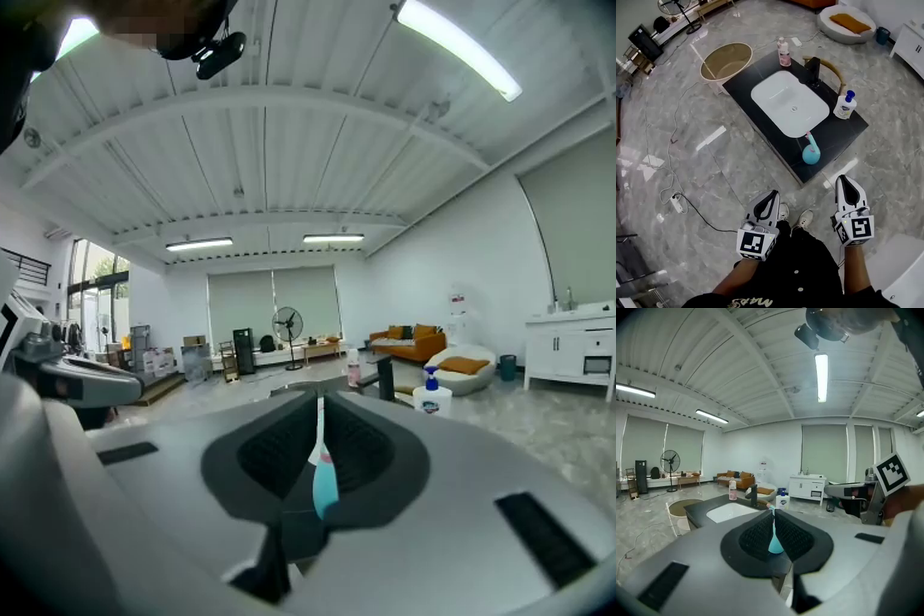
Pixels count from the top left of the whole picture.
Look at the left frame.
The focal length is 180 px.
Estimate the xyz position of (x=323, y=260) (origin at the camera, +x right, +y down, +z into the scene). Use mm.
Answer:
(438, -1308, 4870)

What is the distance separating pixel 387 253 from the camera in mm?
4049

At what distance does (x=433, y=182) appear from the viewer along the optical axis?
2.009 meters

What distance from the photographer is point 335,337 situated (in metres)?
4.656

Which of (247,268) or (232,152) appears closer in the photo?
(232,152)

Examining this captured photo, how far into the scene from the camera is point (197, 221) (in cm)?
253.0

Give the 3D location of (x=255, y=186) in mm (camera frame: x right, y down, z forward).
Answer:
(-702, -1580, 2067)

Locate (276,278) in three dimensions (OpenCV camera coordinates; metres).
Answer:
(-0.845, -0.775, 4.732)

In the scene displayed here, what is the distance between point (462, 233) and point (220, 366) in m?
5.574

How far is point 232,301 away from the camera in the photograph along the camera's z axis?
451.1 centimetres

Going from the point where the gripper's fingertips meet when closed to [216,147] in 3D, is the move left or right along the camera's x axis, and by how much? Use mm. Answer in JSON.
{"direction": "left", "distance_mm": 940}

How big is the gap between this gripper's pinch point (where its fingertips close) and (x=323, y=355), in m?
4.643

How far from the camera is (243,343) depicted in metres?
3.943

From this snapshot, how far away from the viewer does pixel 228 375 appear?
3538mm

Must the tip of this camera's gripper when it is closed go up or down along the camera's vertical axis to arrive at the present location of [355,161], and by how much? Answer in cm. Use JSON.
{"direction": "up", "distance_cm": 181.1}

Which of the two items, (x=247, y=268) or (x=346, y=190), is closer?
(x=346, y=190)

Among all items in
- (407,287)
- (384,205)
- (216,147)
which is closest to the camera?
(216,147)

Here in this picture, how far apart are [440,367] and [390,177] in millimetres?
2689

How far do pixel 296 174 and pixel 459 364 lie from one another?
3111 millimetres

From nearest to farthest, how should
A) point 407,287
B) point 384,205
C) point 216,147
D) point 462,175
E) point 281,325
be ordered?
point 216,147 < point 462,175 < point 384,205 < point 407,287 < point 281,325

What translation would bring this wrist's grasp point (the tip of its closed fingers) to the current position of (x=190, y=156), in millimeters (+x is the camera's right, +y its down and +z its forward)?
(-1255, -1605, 1281)

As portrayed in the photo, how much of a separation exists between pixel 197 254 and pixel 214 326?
5.969 ft

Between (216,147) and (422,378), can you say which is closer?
(216,147)

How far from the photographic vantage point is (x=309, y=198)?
2.507 metres

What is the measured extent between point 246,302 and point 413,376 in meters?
4.031

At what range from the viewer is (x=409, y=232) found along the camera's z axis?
3248 millimetres

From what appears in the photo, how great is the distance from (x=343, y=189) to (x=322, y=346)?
341.1 centimetres
